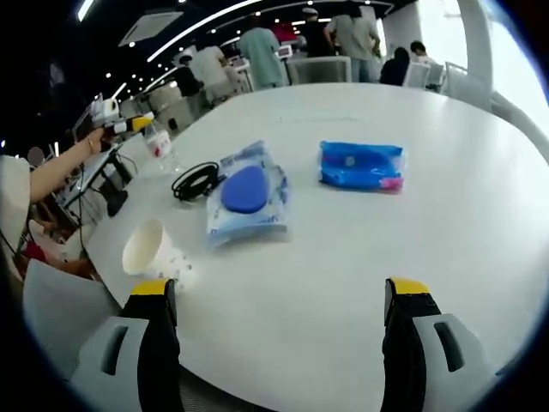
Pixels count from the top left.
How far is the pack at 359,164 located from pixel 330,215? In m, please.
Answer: My estimate is 0.098 meters.
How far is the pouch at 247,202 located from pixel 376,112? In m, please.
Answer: My estimate is 0.457 meters.
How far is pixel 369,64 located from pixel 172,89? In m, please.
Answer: My estimate is 4.295 meters.
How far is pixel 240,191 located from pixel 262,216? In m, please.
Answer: My estimate is 0.069 meters.
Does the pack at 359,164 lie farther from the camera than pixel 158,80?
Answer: Nope.
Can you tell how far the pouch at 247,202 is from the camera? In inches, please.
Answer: Close to 10.3 inches.
